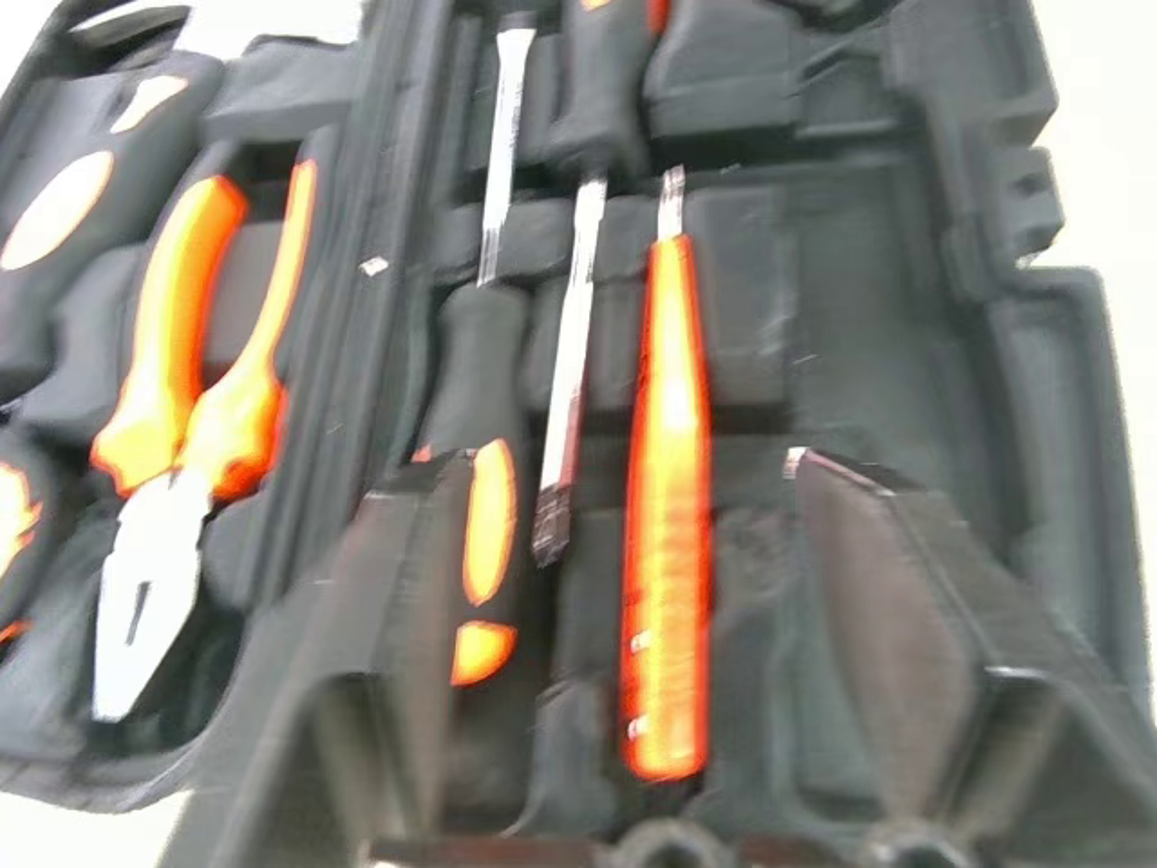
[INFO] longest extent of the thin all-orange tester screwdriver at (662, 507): 106 mm
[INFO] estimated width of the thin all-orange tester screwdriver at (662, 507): 16 mm
